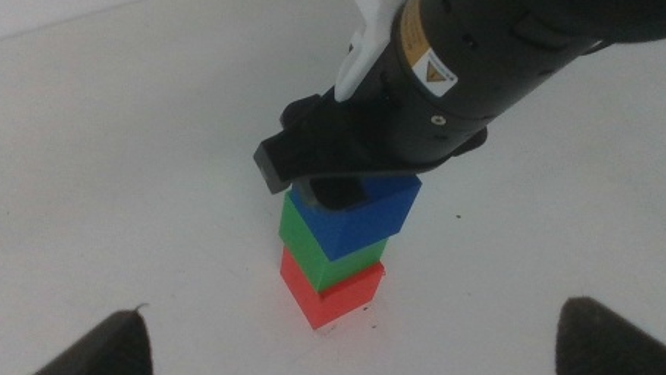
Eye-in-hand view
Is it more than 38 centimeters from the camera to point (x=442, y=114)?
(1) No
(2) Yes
(1) No
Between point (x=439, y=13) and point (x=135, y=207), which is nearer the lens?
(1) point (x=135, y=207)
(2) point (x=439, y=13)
(2) point (x=439, y=13)
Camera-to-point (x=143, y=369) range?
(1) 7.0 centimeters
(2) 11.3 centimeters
(2) 11.3 centimeters
